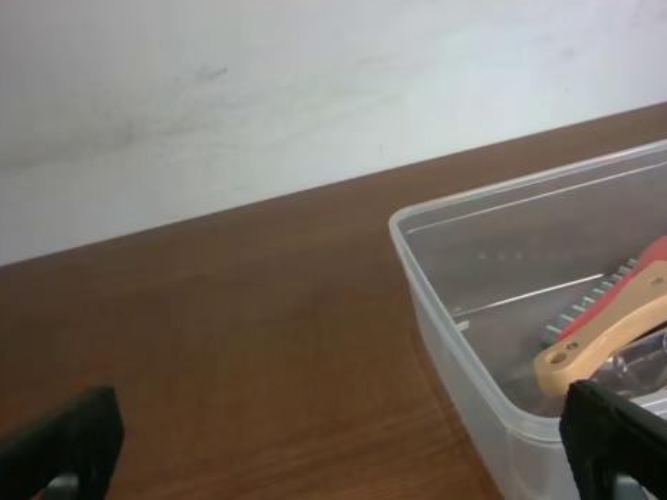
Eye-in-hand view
What about the tan handle near (654, 298), within 48 cm of the jaw tips? (Y/N)
Y.

